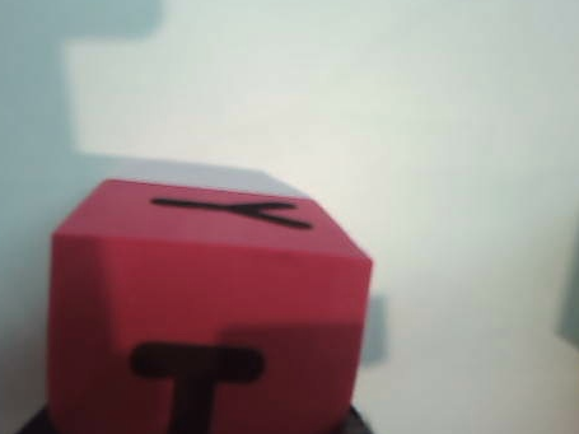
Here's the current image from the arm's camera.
**What distance is there between the spot at pixel 440,82 and the spot at pixel 200,205? Answer in centimeters.**
Around 6.6 centimeters

**What's the range from the camera to the spot at pixel 201,17? Answer in centimeters.**
Around 12.5 centimeters

**What's the camera depth reading for the spot at pixel 237,85? Answer in centimeters.**
Around 13.0 centimeters

**At what distance from the camera does the spot at pixel 475,318 appear? Answer in centimeters.**
Around 15.5 centimeters

**Is the spot at pixel 200,205 or is the spot at pixel 440,82 the farther one from the camera?**
The spot at pixel 440,82

**Is it more than 6.7 centimeters from the camera to the spot at pixel 378,245?**
Yes

